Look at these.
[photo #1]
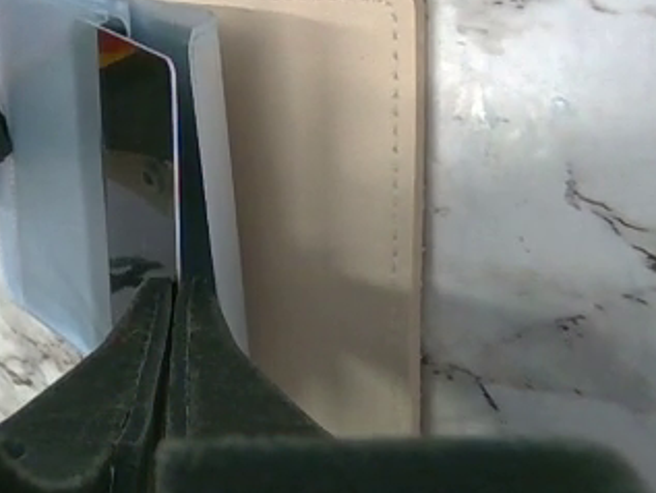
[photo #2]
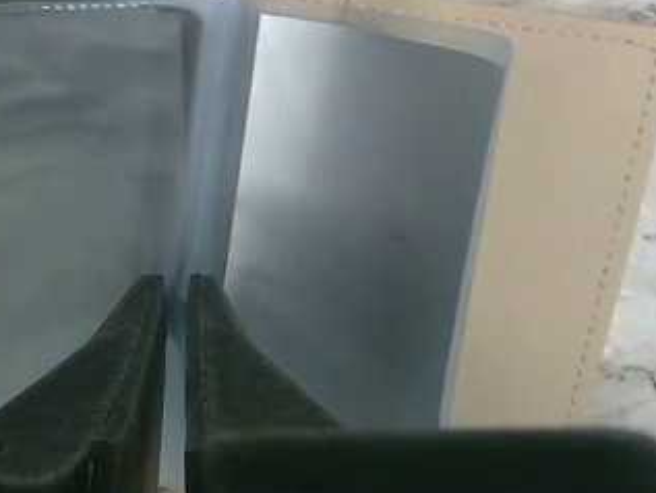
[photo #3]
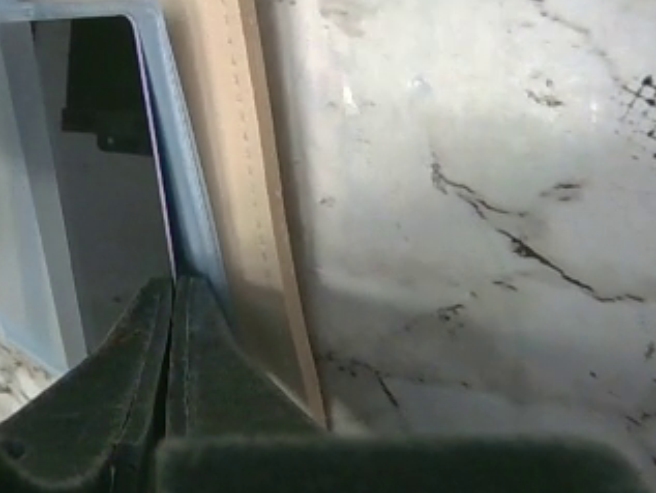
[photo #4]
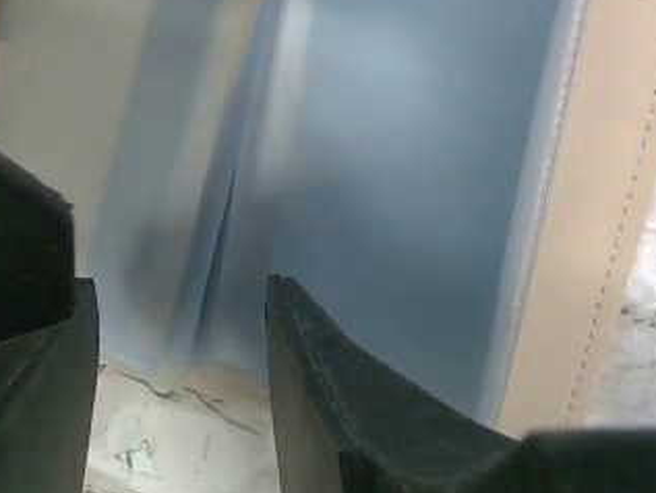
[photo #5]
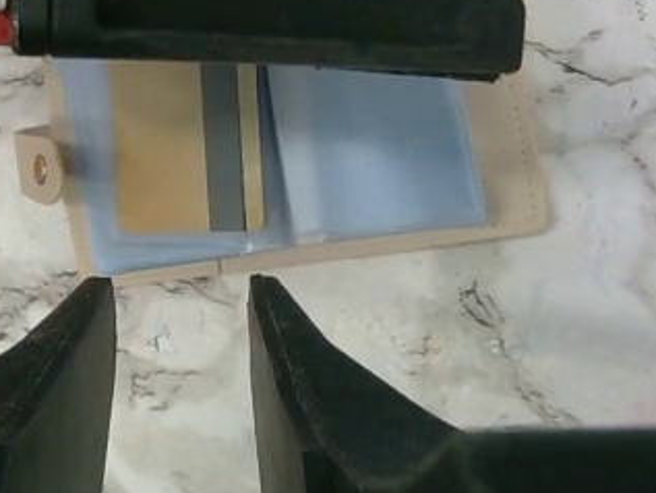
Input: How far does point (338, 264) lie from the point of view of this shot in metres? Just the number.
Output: 0.250
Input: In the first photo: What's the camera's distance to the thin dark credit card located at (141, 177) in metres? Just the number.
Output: 0.156
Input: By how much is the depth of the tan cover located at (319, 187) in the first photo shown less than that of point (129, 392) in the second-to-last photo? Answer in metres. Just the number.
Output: 0.035
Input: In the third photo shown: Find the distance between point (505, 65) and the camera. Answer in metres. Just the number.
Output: 0.097
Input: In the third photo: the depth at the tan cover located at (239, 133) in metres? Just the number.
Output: 0.127
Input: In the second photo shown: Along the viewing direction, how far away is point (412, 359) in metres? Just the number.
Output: 0.161
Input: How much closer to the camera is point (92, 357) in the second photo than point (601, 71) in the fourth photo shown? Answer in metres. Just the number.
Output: 0.042
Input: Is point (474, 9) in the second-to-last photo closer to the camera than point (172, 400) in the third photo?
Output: no
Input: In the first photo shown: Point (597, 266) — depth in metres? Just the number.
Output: 0.118
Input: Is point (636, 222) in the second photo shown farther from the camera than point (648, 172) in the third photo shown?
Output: yes
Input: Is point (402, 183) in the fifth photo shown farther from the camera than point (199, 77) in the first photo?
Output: yes
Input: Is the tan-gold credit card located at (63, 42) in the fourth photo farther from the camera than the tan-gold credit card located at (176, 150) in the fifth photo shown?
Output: no
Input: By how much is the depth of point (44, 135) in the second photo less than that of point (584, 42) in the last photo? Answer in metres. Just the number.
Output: 0.074
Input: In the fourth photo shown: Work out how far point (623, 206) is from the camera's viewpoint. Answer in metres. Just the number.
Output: 0.149
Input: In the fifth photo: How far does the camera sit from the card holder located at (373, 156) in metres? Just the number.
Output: 0.240
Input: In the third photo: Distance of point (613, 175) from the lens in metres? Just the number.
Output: 0.093
